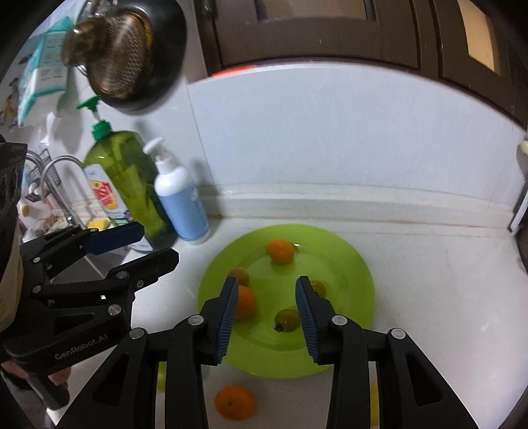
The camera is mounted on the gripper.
true width of the orange at (x=281, y=250): 3.8 centimetres
viewer distance to the orange at (x=281, y=250): 26.6 centimetres
